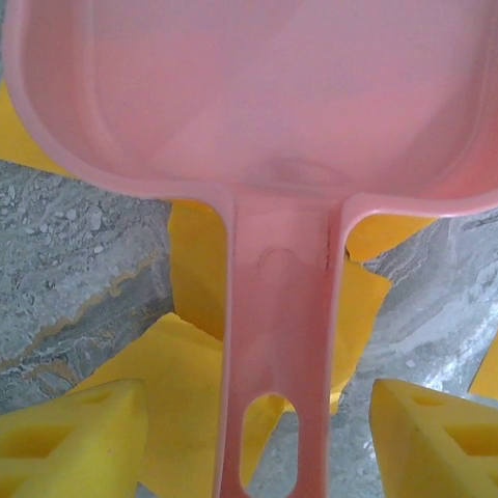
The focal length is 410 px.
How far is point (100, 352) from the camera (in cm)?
12.6
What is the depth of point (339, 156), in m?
0.123
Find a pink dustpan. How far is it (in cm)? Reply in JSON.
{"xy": [311, 116], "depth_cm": 12.2}
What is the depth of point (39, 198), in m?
0.124
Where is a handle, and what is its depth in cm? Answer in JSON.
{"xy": [283, 274], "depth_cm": 9.1}
